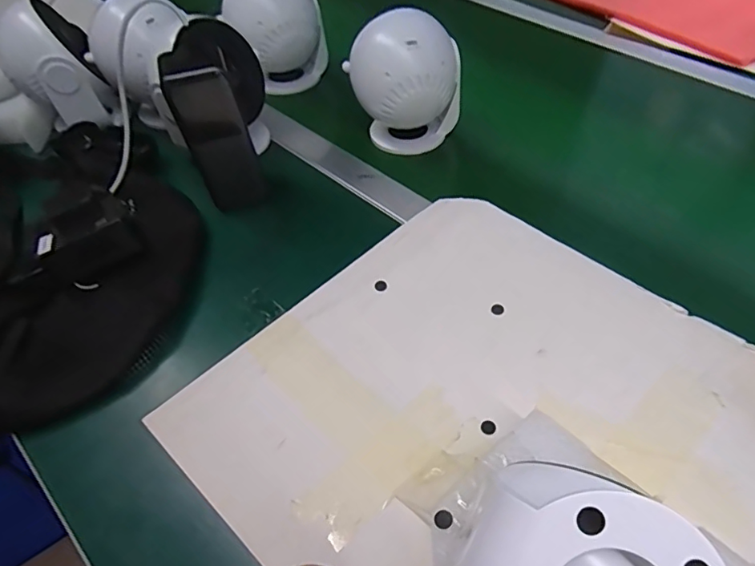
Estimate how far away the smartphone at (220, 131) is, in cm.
44.9
